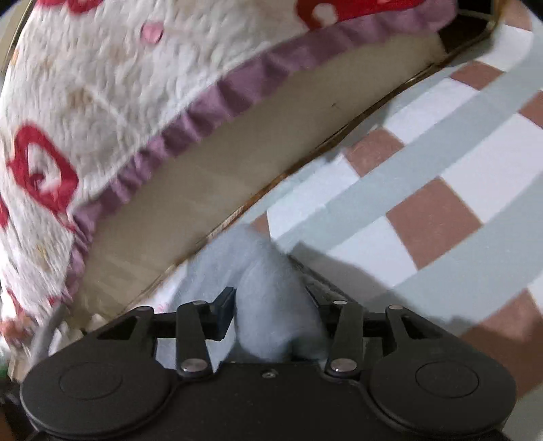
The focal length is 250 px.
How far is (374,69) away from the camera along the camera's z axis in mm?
265

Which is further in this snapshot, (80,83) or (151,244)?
(151,244)

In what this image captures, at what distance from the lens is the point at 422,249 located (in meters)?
0.176

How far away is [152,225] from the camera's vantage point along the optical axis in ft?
1.427

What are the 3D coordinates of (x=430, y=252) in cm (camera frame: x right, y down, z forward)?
(12.8, 1.5, 16.8)

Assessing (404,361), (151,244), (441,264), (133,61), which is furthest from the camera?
(151,244)

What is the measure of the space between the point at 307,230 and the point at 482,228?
18.7 centimetres

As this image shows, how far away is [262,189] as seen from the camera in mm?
400

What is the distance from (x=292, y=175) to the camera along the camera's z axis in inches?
14.41

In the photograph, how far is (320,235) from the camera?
26.7cm

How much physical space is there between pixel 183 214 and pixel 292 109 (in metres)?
0.252

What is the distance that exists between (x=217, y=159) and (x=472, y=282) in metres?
0.345

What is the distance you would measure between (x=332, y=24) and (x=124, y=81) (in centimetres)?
27.1

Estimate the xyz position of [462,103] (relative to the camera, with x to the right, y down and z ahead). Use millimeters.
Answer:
(229, -153, 198)

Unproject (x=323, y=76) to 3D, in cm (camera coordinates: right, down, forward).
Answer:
(7.2, -20.6, 27.4)

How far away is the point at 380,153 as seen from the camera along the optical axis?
0.262 m

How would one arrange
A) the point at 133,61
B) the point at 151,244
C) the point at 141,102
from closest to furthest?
the point at 133,61 < the point at 141,102 < the point at 151,244

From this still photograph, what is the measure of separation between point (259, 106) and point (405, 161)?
19.5 centimetres

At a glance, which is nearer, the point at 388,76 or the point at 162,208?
the point at 388,76

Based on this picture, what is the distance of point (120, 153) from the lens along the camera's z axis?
0.321m

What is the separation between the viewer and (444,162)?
0.193 m

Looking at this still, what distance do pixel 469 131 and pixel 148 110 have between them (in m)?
0.381

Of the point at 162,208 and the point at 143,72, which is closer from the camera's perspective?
the point at 143,72
